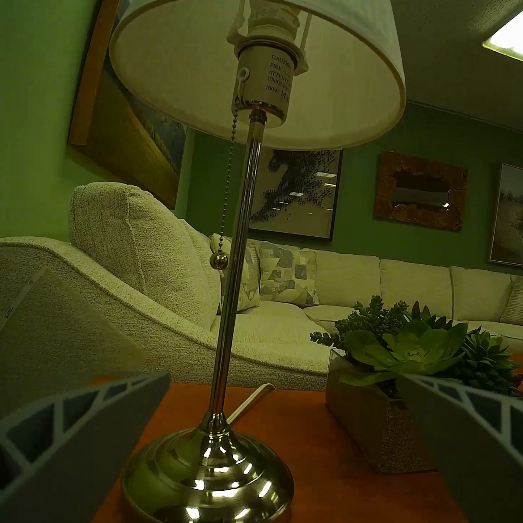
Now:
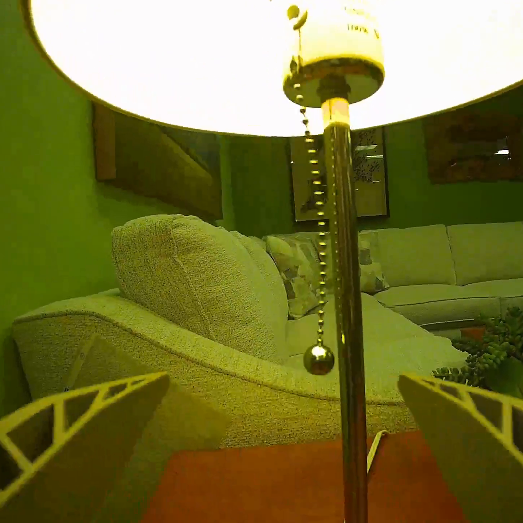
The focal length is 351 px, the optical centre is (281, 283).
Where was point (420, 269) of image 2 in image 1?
[349, 293]
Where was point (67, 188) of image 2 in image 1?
[42, 144]
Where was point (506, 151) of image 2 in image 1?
[447, 203]
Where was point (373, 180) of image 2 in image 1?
[323, 205]
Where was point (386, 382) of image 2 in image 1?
[282, 354]
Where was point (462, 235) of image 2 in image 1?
[392, 269]
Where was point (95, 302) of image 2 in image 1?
[50, 242]
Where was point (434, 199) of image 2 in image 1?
[374, 233]
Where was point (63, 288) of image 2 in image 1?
[19, 230]
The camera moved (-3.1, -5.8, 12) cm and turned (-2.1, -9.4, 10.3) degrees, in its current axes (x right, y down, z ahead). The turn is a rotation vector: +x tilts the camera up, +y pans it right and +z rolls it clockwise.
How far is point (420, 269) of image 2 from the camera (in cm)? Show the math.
Match in image 1: (349, 293)
Lens distortion: small
Without the rotation = (349, 293) rotated by (2.1, 9.4, -10.3) degrees = (411, 262)
Shift in x = 411 - 420 = -9 px, too small to triangulate
Estimated depth ≈ 254.2 cm
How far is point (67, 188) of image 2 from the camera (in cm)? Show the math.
Match in image 1: (42, 144)
Lens distortion: too large to triangulate
Estimated depth ≈ 67.4 cm
